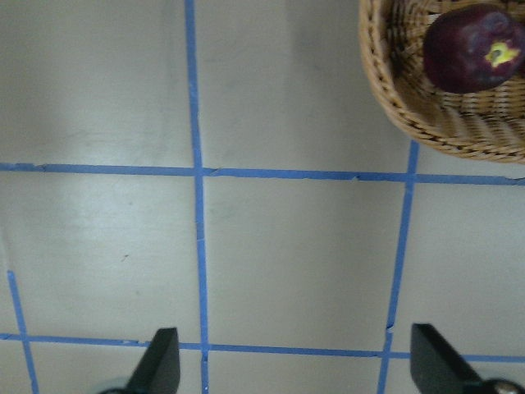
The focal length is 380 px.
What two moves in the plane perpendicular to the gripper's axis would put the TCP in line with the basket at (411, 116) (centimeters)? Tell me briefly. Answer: Move 11.4 centimeters right and 10.8 centimeters up.
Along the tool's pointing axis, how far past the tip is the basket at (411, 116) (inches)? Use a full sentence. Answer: The axial distance from the jaws to the basket at (411, 116) is 7.2 inches.
